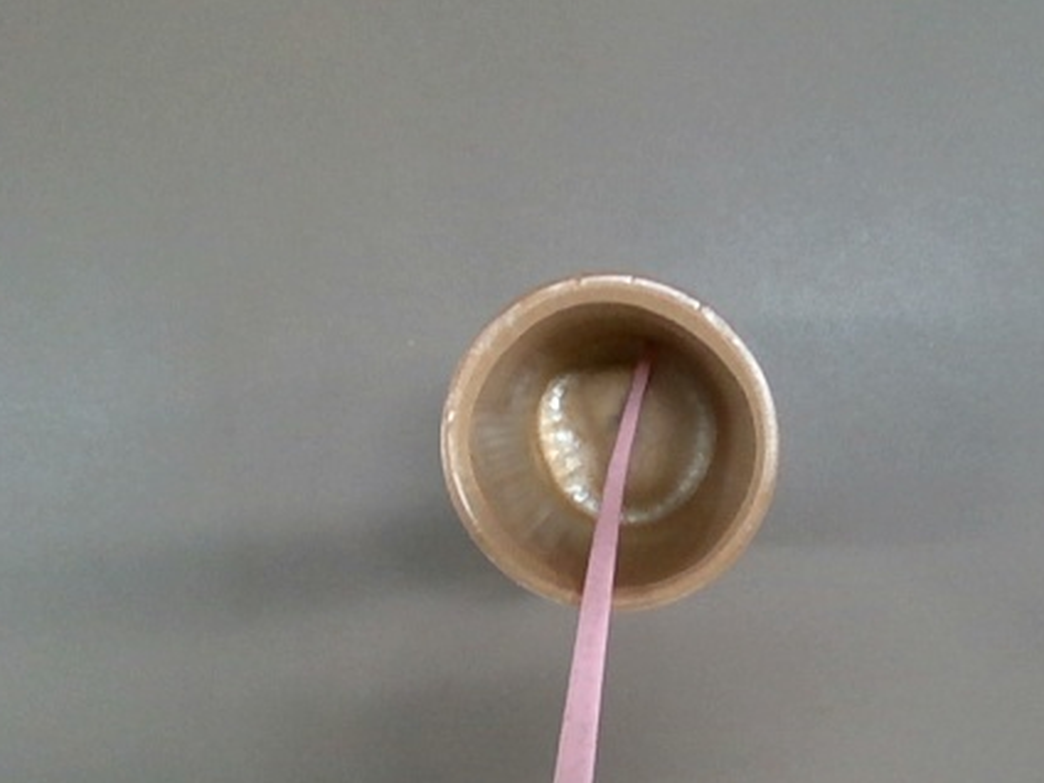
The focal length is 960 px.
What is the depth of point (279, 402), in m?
0.358
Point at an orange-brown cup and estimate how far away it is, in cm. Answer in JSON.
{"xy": [698, 437], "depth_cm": 35.1}
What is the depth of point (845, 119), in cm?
34.8
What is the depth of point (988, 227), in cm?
35.1
